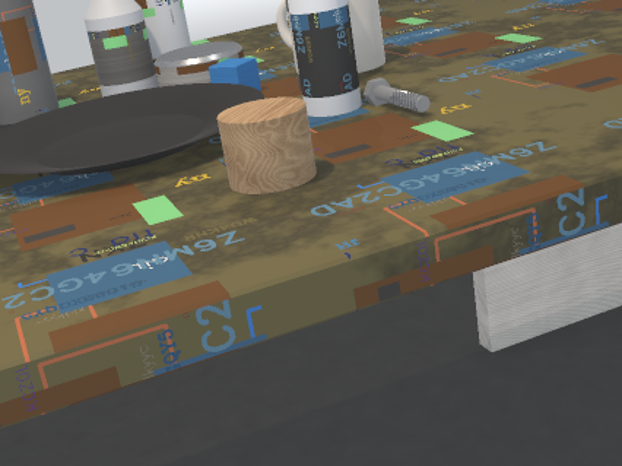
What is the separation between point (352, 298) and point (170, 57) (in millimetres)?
466

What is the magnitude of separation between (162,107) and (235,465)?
1.27m

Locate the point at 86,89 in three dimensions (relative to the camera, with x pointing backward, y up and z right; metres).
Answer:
(-0.949, 0.151, -0.237)

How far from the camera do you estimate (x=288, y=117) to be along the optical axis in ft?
1.75

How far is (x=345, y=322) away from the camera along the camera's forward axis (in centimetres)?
242.2

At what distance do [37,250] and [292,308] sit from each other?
0.17 meters

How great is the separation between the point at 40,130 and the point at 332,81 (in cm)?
25.4

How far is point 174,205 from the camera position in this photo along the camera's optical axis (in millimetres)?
552

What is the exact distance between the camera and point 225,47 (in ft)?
2.78

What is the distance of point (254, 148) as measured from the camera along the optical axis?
535 mm

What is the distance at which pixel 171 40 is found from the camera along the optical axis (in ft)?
2.97

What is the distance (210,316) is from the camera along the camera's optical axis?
0.42 metres

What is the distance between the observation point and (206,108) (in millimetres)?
744

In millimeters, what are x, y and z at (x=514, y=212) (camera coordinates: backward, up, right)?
(-470, 11, 104)

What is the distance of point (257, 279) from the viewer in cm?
43.2

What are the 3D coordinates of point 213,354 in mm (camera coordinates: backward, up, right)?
(-427, -57, -46)
